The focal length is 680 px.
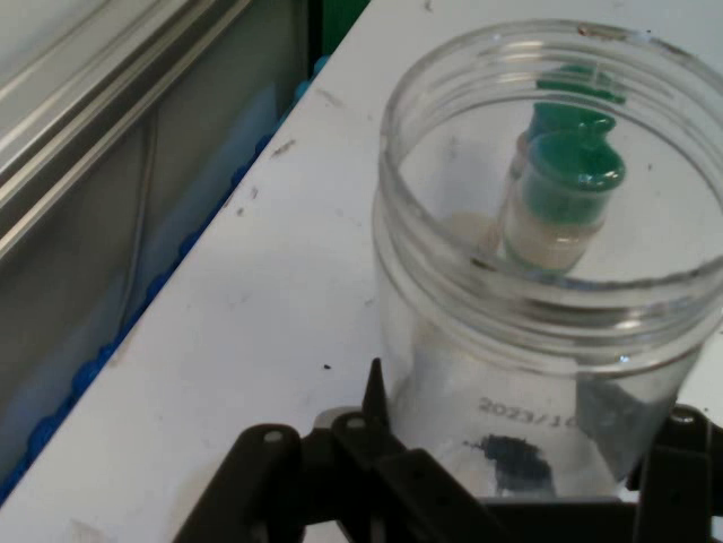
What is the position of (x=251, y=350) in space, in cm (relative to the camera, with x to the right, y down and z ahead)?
(-5.0, 3.6, 31.2)

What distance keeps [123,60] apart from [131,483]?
0.952ft

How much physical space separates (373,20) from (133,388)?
31.0 cm

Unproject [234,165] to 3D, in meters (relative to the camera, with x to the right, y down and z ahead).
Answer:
(-0.158, -0.131, 0.850)

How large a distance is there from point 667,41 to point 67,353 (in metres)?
0.568

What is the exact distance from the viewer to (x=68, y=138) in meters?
0.415

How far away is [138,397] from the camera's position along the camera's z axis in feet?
0.965

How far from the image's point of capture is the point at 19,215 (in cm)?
39.9

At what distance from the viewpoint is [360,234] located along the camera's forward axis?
0.359 meters

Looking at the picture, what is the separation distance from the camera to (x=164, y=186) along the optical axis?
70.0 centimetres

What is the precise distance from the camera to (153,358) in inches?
12.06

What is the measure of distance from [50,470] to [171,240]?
1.647 ft

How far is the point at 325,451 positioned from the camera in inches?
5.54

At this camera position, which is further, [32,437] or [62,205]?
[32,437]

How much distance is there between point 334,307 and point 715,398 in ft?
0.582

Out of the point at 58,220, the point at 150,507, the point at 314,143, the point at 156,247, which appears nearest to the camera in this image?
the point at 150,507

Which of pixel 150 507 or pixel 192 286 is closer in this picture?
pixel 150 507

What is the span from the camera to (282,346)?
0.314 metres

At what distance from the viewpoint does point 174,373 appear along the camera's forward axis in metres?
0.302

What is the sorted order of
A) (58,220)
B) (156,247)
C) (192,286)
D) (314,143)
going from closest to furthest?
(192,286), (314,143), (58,220), (156,247)

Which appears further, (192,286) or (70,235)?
(70,235)

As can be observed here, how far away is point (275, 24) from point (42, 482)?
68.0 cm

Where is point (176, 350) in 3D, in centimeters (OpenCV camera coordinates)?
(-8.3, 3.6, 31.0)
